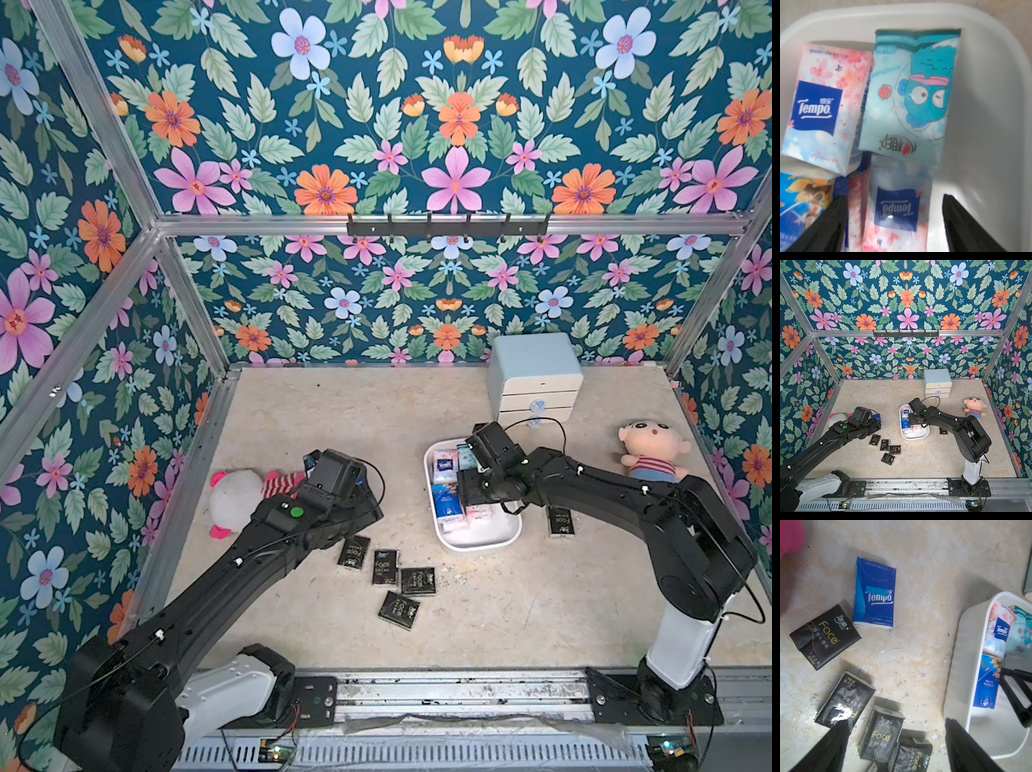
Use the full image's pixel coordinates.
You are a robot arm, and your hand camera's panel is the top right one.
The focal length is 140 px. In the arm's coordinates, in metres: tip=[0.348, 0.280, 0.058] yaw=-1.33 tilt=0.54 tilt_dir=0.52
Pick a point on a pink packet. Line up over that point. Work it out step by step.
Pink packet: pixel (897, 209)
Spot straight below the gripper: (892, 196)
Gap right in the picture ≈ 0.004 m
Gap up in the picture ≈ -0.008 m
Picture right, in the arm's axes = (cos(yaw), sin(yaw)) = (cos(-1.33), sin(-1.33)) = (0.238, -0.971)
Picture up, in the arm's axes = (-sin(yaw), cos(yaw)) = (0.971, 0.238)
Move = gap right · picture right + gap up · picture up = 0.004 · (0.238, -0.971) + (-0.008) · (0.971, 0.238) = (-0.007, -0.006) m
Target = tip + move = (0.348, 0.280) + (-0.007, -0.006) = (0.341, 0.274) m
Length of the move = √((-0.007)² + (-0.006)²) = 0.009 m
Lined up to begin with (within 0.02 m)? 0.009 < 0.02, so yes
